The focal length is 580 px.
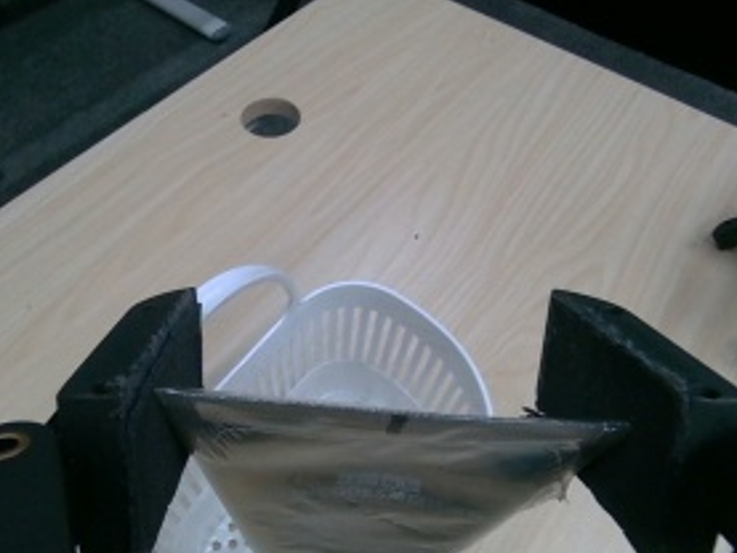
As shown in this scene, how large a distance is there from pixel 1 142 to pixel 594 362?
1551 mm

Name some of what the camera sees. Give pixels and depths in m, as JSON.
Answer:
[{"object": "slotted basket", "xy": [384, 352], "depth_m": 0.305}]

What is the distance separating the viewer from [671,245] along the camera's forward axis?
43.9 cm

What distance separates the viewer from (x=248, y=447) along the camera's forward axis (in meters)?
0.08

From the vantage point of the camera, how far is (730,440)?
7.0 cm

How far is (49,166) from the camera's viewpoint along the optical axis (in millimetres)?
1277

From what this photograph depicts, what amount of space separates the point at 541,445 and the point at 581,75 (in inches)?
21.21

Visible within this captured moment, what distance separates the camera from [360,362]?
322 millimetres

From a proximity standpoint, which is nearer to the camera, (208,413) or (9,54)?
(208,413)

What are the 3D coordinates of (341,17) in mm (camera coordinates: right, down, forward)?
(-27, -252, 565)

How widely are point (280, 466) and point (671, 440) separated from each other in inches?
1.95

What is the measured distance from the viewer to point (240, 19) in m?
1.65

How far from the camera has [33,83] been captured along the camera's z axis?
1.42m

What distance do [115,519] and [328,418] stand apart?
29mm

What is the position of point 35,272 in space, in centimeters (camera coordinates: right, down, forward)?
(-22.7, -0.3, 37.5)

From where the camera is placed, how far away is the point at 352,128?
480 mm

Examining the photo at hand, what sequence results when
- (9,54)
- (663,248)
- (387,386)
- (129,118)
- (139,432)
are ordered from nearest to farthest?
1. (139,432)
2. (387,386)
3. (663,248)
4. (129,118)
5. (9,54)

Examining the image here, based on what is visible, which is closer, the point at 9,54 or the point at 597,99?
the point at 597,99
